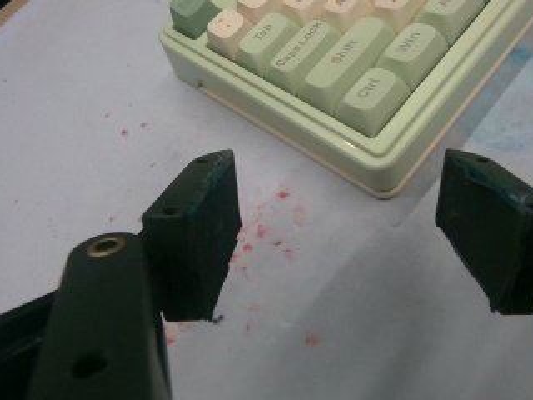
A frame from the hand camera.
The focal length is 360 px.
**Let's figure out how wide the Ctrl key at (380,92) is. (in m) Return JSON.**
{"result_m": 0.022}

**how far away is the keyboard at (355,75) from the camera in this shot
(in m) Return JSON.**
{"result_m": 0.131}

